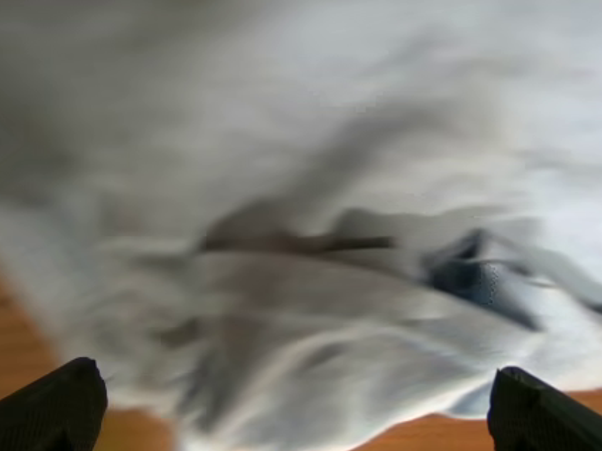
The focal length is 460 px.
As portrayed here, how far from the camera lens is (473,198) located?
136mm

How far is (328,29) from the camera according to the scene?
4.10 inches

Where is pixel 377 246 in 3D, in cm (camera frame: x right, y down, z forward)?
(2.4, 0.7, 14.3)

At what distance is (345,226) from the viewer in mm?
136

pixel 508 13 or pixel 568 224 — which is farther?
pixel 568 224

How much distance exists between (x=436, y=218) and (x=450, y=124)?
0.100ft

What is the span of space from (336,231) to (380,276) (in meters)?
0.021

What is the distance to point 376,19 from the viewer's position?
0.104 meters

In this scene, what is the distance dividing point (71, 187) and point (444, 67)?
0.099 metres

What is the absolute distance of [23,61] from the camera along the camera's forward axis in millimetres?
100

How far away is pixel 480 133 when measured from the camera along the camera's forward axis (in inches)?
4.85

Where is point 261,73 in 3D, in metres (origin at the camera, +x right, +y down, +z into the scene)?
(-0.009, -0.036, 0.108)

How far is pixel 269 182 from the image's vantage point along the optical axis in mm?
126

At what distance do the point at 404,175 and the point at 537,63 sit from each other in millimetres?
43

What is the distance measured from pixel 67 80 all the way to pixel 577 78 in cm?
12.5

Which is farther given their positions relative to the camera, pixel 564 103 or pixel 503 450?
pixel 564 103

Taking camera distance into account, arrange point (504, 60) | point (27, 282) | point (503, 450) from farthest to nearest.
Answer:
point (27, 282), point (504, 60), point (503, 450)

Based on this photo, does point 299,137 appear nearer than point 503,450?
No

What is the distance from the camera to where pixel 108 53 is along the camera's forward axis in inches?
3.98

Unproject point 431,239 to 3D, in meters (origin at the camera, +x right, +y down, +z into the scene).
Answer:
(0.041, 0.004, 0.144)

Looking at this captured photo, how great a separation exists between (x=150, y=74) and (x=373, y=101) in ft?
0.177

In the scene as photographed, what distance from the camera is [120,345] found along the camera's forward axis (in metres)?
0.153

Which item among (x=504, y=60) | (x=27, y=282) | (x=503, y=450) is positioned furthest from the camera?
(x=27, y=282)
